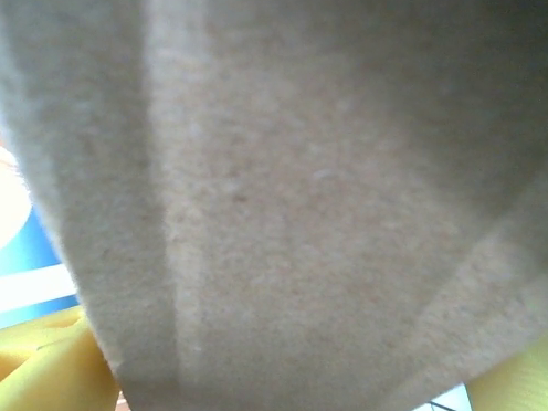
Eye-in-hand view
the 3d offset from hand to the cardboard @ column 312, row 149 in hand frame
Right by 0.1 in, up by 2.0 in, back by 1.0 in.

